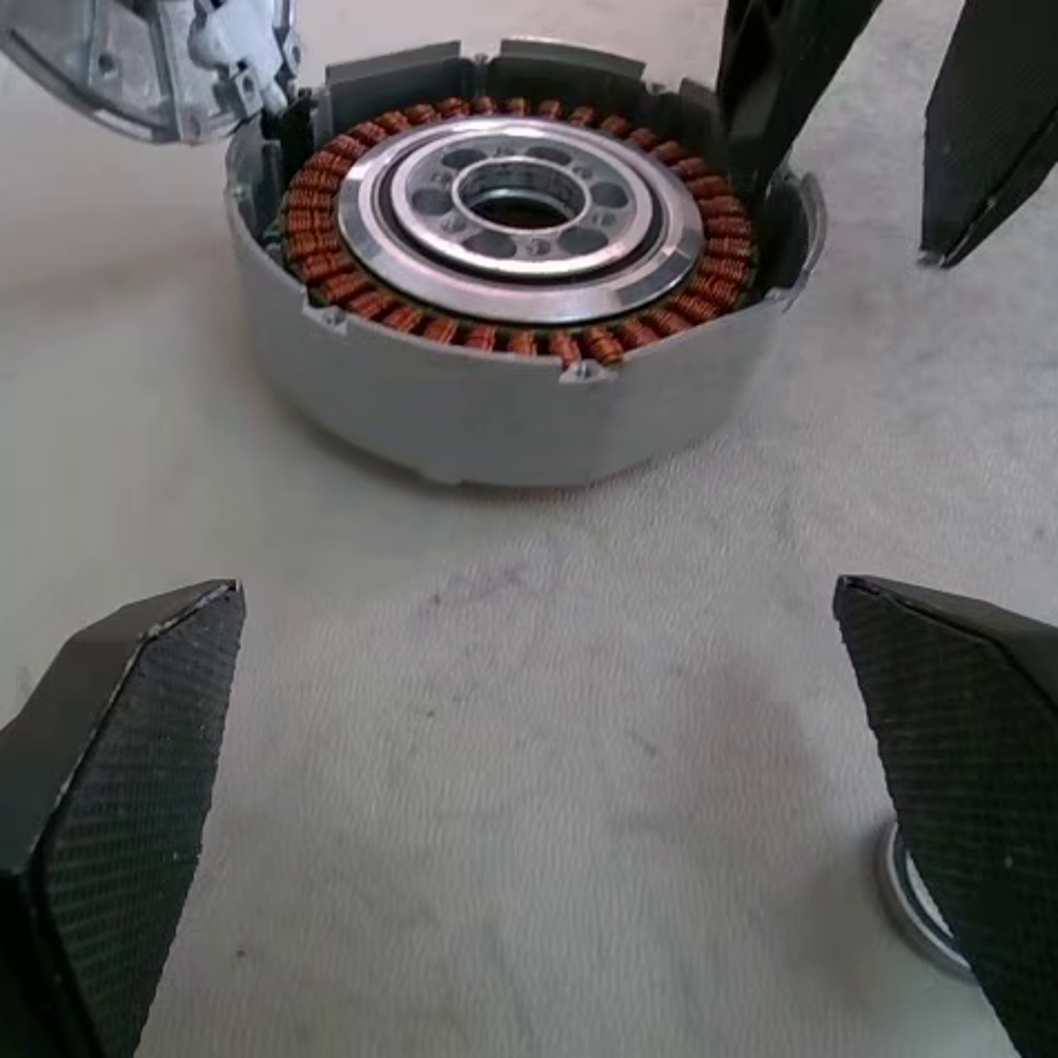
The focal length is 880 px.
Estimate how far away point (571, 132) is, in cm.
16.0
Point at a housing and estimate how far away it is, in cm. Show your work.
Location: (513, 279)
Endpoints: (239, 262), (811, 262)
Size in pixels = 811 − 239 = 572 px
Actual size ≈ 8.6 cm
Depth = focal length × actual size / size in pixels = 880 × 8.6 / 572 = 13.2 cm
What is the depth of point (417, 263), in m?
0.133
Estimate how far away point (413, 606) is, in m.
0.120
